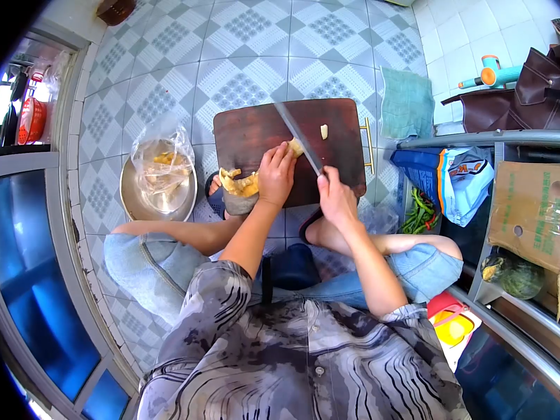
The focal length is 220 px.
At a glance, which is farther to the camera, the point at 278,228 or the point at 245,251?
the point at 278,228

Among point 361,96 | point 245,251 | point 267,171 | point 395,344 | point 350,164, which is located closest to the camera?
point 395,344

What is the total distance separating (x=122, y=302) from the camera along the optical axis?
2.494 ft

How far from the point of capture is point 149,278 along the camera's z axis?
28.1cm

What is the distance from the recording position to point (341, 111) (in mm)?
475

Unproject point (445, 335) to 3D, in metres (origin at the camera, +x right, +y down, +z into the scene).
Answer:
(0.446, 0.351, 0.386)

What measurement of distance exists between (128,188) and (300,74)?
0.676m

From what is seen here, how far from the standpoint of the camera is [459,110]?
0.492 meters

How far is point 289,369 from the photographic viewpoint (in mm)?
209

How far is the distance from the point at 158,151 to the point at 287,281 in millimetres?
591

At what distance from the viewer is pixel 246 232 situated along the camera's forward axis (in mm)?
399

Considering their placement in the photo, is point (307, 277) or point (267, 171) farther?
point (307, 277)

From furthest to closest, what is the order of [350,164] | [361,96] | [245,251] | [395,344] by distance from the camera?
[361,96] → [350,164] → [245,251] → [395,344]

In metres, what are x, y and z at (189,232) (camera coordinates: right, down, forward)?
(-0.180, 0.043, 0.400)

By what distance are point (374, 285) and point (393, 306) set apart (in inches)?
2.23

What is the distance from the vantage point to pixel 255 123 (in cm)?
47.8

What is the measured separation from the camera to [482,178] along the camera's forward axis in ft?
1.119

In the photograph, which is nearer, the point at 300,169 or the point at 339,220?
the point at 339,220

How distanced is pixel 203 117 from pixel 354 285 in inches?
25.71

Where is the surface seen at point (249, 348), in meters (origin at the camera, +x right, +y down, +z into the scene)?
(-0.048, 0.191, 0.253)

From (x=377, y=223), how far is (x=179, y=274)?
1.997 feet

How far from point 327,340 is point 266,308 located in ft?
0.420

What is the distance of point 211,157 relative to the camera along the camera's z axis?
0.641 m
